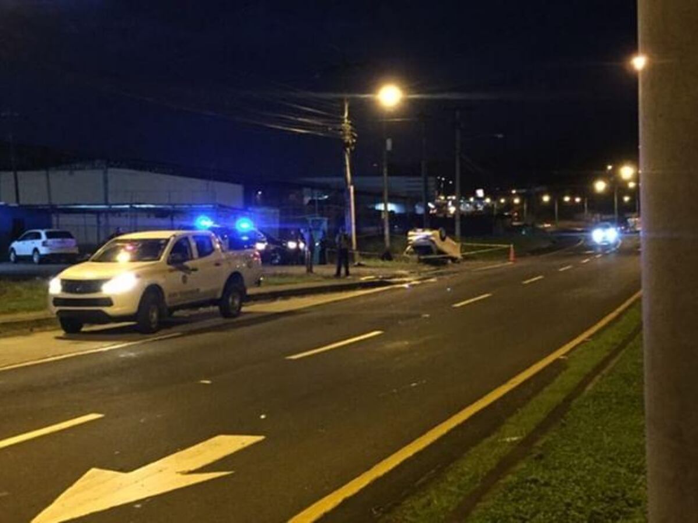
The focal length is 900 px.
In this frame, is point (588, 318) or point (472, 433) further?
point (588, 318)

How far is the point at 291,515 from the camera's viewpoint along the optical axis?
19.4 ft

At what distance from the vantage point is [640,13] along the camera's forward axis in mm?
2959

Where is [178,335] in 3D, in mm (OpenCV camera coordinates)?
(-3075, 1328, 16220)

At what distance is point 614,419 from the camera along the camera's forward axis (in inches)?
301

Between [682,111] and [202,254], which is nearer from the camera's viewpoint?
[682,111]

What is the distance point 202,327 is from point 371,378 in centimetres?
706

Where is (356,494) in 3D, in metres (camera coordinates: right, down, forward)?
(0.05, 1.64, 6.32)

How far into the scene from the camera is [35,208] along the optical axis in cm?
5398

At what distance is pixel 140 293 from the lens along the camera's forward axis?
53.0 ft

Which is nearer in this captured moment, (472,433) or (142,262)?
(472,433)

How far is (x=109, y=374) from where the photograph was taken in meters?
11.8

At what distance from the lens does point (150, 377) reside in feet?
37.7

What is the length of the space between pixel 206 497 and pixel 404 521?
1.56 metres

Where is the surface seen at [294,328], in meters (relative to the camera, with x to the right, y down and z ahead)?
(-1.04, 1.27, 17.11)

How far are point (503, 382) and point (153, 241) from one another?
30.5 ft

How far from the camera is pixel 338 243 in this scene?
3306 cm

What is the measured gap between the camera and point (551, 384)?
33.2 ft

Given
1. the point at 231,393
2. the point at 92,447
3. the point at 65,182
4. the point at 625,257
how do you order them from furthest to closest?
the point at 65,182 → the point at 625,257 → the point at 231,393 → the point at 92,447

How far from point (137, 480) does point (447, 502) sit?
2421 mm

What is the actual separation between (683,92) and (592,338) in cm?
1173

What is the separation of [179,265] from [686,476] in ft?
50.0

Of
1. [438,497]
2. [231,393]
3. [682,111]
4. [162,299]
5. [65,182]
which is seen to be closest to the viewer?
[682,111]
